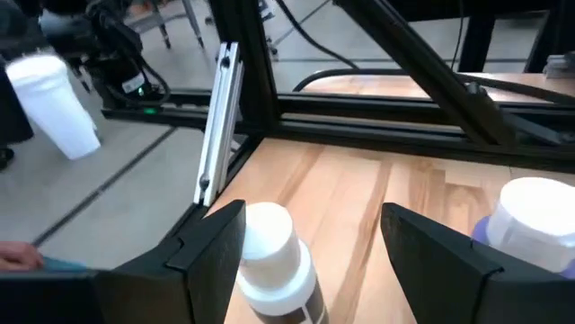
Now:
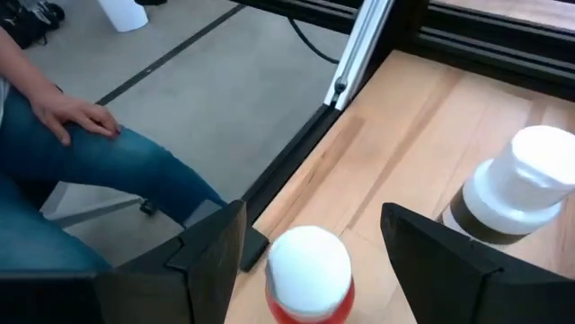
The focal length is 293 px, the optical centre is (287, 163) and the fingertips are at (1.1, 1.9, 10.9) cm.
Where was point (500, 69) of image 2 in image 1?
[352, 138]
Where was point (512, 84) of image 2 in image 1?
[363, 148]
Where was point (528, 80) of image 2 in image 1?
[374, 143]
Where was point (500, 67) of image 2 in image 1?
[352, 137]
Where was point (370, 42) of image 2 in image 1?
[222, 134]
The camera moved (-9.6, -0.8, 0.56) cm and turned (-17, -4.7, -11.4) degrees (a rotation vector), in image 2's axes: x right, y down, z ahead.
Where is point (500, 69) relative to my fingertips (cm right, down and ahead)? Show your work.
Same point in image 1: (352, 138)
Lens distortion: small
Corrected for the turn = (352, 138) rotated by (17, 4.7, 11.4) degrees = (396, 62)
Disparity in x = 396 − 500 = -104 px
Pixels from centre = 396 − 287 = 109 px
Depth = (focal length × move right − pixels from centre × move ahead) ÷ disparity = (293 × (-9.6) − 109 × 0.56) ÷ (-104) = (-2812.8 − 61.04) ÷ (-104) = -2873.84 ÷ (-104) = 27.6 cm
Right of the camera ≈ 20.3 cm
Down from the camera ≈ -9.0 cm
Offset = (right, down, depth) − fingertips = (20.3, -9.0, 27.6) − (1.1, 1.9, 10.9) = (19.2, -10.9, 16.7) cm
Would closing now pinch that exact spot? no
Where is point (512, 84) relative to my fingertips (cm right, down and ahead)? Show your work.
Same point in image 1: (363, 148)
Lens distortion: small
Corrected for the turn = (363, 148) rotated by (17, 4.7, 11.4) degrees = (405, 75)
Disparity in x = 405 − 512 = -107 px
Pixels from centre = 405 − 287 = 118 px
Depth = (focal length × move right − pixels from centre × move ahead) ÷ disparity = (293 × (-9.6) − 118 × 0.56) ÷ (-107) = (-2812.8 − 66.08) ÷ (-107) = -2878.88 ÷ (-107) = 26.9 cm
Right of the camera ≈ 20.9 cm
Down from the camera ≈ -7.4 cm
Offset = (right, down, depth) − fingertips = (20.9, -7.4, 26.9) − (1.1, 1.9, 10.9) = (19.8, -9.3, 16.0) cm
Would closing now pinch that exact spot? no
